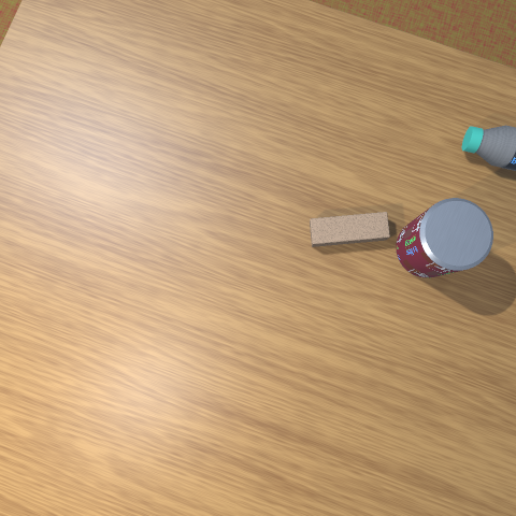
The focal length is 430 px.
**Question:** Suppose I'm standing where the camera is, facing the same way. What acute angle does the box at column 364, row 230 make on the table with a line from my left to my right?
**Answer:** 5°

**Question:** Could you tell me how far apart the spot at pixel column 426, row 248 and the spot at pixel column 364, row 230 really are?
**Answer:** 0.101 m

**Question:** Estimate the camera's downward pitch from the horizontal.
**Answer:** 82°

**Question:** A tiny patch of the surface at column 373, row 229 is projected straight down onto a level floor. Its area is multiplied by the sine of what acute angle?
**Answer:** 90°

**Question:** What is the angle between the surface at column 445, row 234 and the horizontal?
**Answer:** 0°

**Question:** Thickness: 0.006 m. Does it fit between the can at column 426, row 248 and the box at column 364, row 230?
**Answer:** Yes

